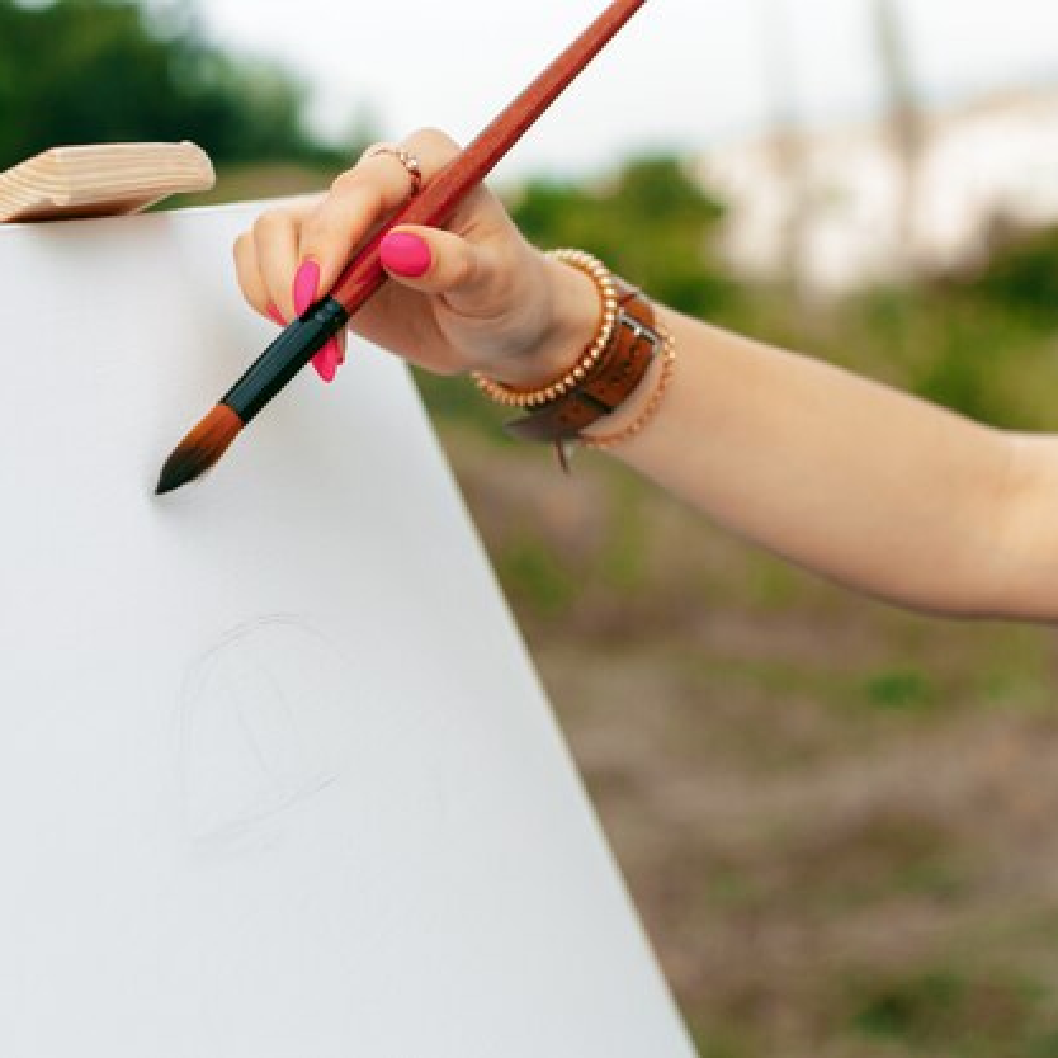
### How far away from the viewer does the gold bracelet located at (587, 353) sit? (in mm) Number only.
949

